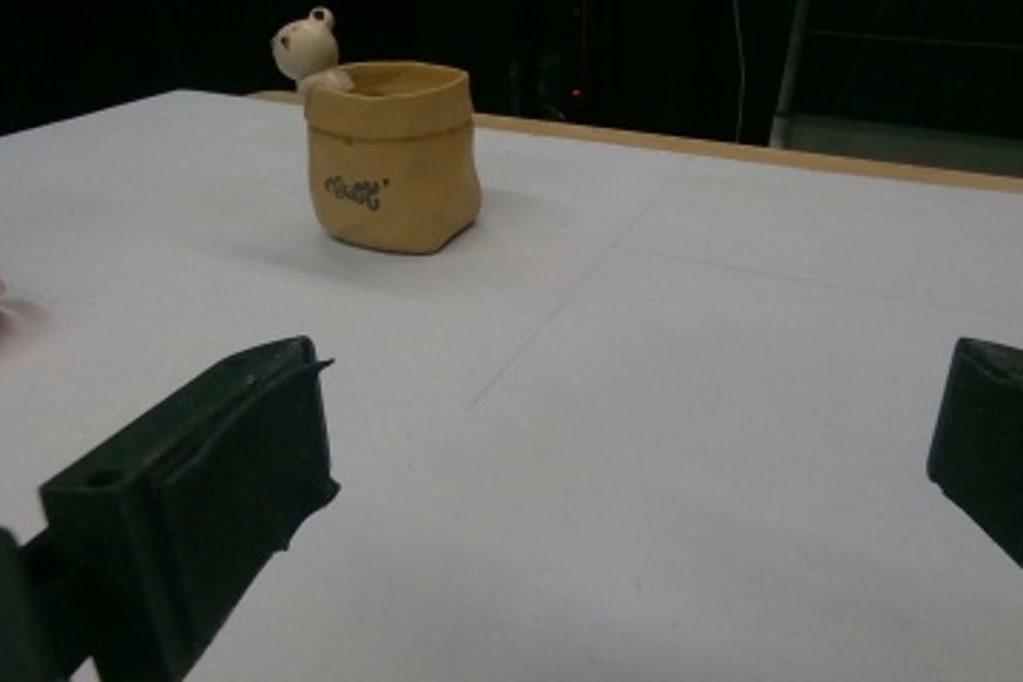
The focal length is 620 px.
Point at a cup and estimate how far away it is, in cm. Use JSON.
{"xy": [390, 152], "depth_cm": 27.6}
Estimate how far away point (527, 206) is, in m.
0.36
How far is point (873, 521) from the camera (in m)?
0.17
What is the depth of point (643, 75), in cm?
174.4
